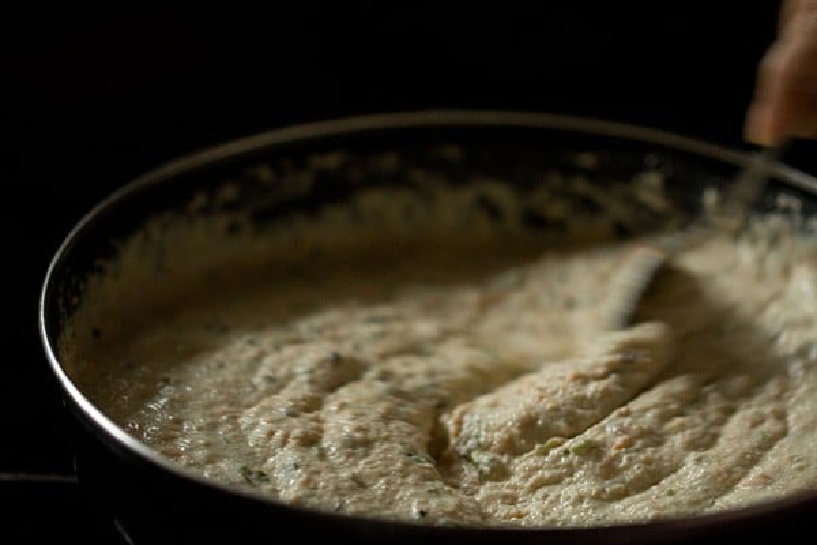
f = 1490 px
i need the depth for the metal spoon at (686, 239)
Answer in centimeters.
52.0

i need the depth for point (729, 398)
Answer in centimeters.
44.4

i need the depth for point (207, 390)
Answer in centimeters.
43.8

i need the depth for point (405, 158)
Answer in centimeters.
53.9

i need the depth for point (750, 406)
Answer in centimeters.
44.0

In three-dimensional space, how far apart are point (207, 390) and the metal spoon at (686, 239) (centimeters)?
18.2

